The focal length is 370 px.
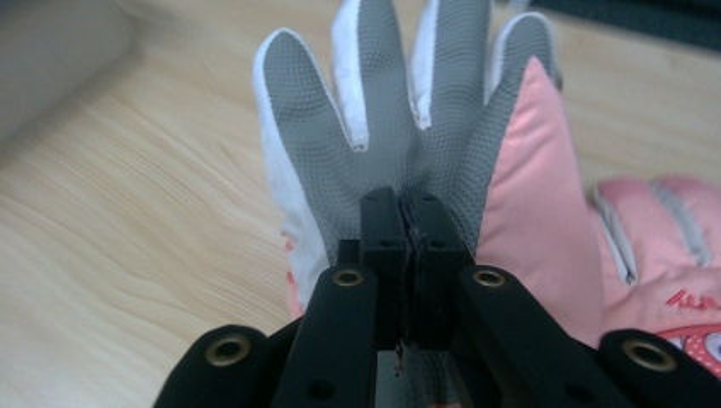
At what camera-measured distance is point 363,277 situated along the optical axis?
0.072 metres

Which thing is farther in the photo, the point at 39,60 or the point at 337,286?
the point at 39,60

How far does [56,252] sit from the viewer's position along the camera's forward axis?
0.223 m

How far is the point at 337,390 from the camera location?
4.8cm

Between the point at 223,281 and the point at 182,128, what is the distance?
132mm

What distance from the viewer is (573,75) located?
0.907 feet

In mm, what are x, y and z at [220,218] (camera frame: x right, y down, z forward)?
(-87, 9, 229)

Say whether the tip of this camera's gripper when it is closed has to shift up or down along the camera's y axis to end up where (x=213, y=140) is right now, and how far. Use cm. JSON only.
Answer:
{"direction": "up", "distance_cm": 5.2}

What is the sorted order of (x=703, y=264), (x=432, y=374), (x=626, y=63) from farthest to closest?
(x=626, y=63) → (x=703, y=264) → (x=432, y=374)

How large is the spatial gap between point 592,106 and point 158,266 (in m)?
0.303

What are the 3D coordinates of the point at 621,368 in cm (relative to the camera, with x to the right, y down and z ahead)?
(3.8, 2.4, 5.3)

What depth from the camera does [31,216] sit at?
0.782ft

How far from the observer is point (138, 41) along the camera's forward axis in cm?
33.5

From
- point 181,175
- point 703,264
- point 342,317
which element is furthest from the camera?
point 181,175

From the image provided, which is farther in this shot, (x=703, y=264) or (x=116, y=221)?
(x=116, y=221)

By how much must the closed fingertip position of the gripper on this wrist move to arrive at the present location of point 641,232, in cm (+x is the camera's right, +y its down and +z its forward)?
(12.2, 0.7, 5.8)

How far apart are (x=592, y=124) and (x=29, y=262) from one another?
0.369 metres

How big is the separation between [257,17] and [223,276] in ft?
0.838

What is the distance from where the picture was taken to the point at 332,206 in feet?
0.405

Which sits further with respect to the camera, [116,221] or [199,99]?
[199,99]

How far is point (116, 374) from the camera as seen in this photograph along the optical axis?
0.184 meters

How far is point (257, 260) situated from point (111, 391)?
9.2 centimetres

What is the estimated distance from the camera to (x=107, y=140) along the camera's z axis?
27.1cm

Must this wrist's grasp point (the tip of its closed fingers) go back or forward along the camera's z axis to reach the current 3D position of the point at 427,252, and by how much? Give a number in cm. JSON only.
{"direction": "back", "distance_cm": 3.6}

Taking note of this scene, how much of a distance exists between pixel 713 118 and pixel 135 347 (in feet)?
1.249

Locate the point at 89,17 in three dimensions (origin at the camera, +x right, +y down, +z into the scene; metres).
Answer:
(-0.199, -0.137, 0.270)

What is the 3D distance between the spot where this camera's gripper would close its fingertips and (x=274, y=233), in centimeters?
12.4
